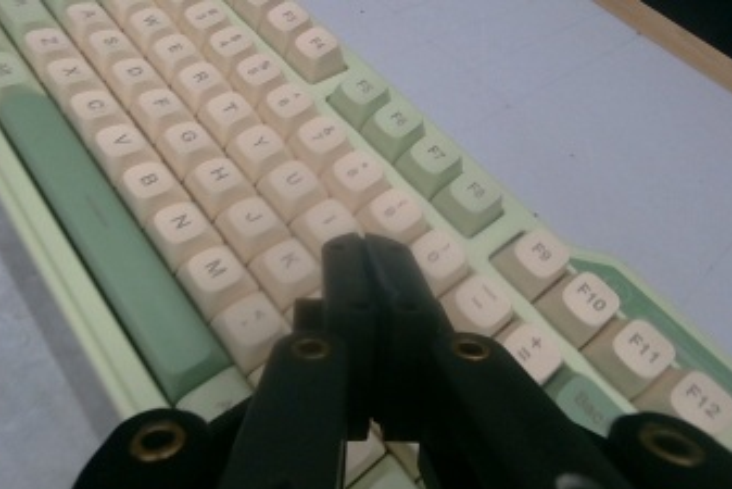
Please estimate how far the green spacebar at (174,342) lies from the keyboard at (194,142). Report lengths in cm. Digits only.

6.9

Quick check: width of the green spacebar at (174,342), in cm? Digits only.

1.7

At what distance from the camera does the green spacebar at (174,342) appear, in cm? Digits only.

12.1

